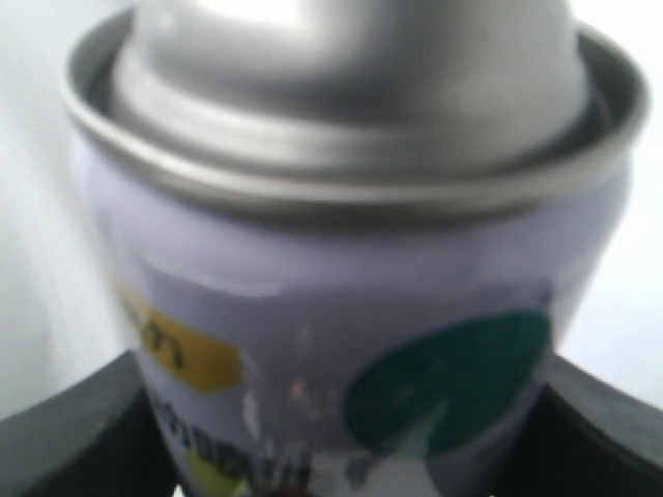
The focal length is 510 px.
Pixel (16, 67) has a depth from the camera of 58 cm.
Along the camera's viewing axis, pixel (650, 238) is 18 cm out.
Of pixel (29, 37) and pixel (657, 59), the camera is farther from pixel (29, 37).
